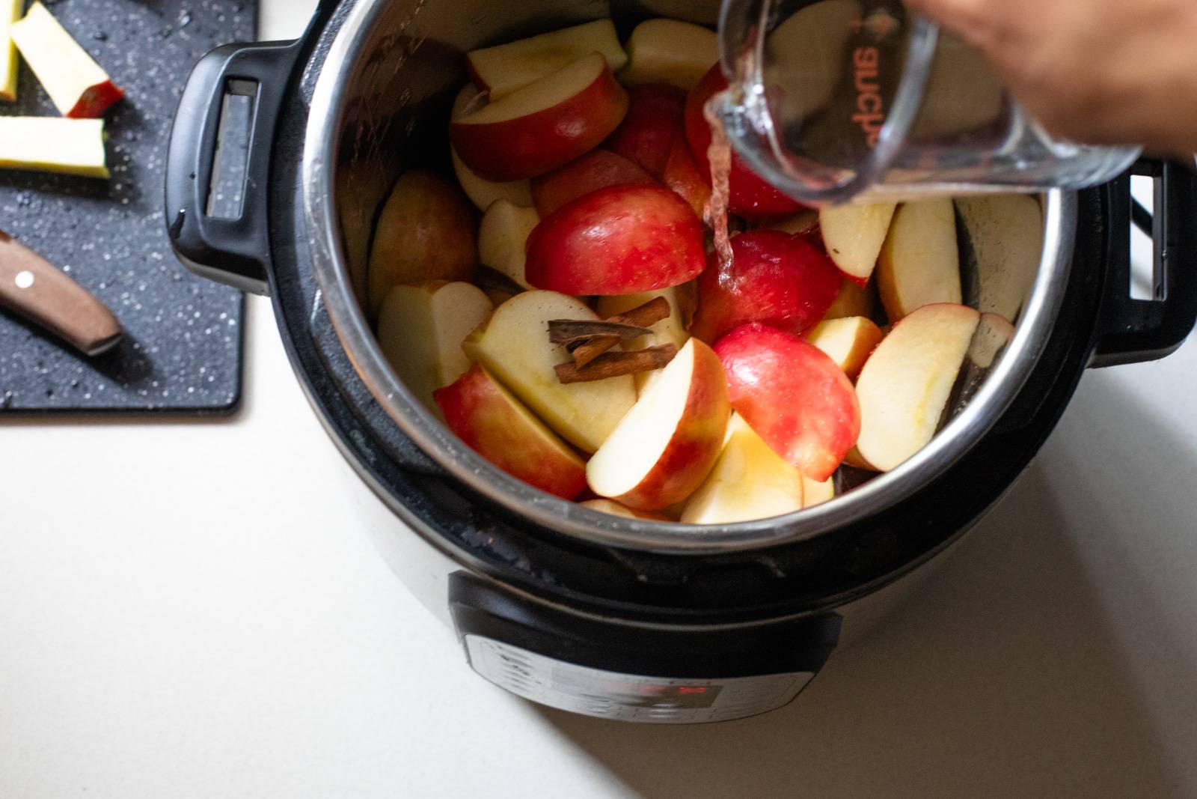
**Question:** How long is the cinnamon stick seen at (616, 365) in actual size?
**Answer:** about 4.5 cm

**Question:** Roughly how long would you say the black pot handle seen at (200, 159) is?
**Answer:** about 7.8 cm

**Question:** The length of the pressure cooker control panel seen at (636, 658) is what?
**Answer:** about 11.7 cm

**Question:** Camera distance of the apple wedge seen at (542, 122)?
**Answer:** about 50.6 cm

**Question:** Jaw opening for the apple wedge seen at (542, 122)?
**Answer:** about 3.4 cm

**Question:** Please estimate the real-world length of the apple wedge seen at (542, 122), taking its longest visible dimension.
**Answer:** about 6.9 cm

